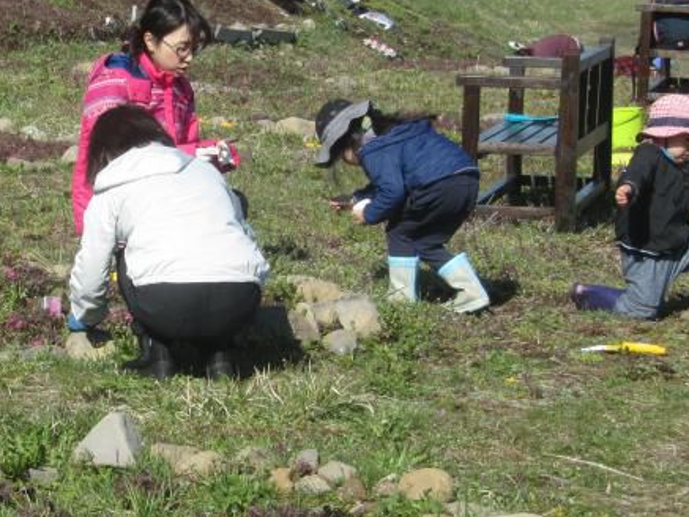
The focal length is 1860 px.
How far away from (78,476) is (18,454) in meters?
0.25

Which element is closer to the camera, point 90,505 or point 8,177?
point 90,505

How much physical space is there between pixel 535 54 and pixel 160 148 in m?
6.44

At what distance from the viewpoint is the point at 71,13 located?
19.8 m

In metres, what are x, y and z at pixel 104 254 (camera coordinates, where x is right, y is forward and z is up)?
(-0.94, 7.30, 0.02)

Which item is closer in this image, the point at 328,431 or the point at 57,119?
the point at 328,431

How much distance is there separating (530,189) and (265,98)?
195 inches

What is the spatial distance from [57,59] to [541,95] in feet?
15.1

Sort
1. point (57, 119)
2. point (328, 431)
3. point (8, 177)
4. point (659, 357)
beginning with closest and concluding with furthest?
point (328, 431) < point (659, 357) < point (8, 177) < point (57, 119)

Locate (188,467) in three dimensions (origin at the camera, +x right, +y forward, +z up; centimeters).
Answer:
(-51, 612, -69)

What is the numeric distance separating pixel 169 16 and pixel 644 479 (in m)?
3.09

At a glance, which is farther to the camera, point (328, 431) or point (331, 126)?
point (331, 126)

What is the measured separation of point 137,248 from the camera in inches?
282

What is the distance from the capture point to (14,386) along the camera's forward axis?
7.34 meters

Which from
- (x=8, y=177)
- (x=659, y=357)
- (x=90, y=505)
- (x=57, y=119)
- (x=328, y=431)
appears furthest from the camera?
(x=57, y=119)

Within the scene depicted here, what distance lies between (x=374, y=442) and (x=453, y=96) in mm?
11376

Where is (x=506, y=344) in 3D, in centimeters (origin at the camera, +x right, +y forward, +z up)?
(71, 834, -38)

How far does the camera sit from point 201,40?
8.34 metres

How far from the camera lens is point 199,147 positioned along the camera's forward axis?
8.31 metres

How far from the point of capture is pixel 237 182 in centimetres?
1245

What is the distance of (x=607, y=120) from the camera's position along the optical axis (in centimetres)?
1239

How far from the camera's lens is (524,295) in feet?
31.2

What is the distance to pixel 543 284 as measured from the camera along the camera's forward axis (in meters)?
9.82
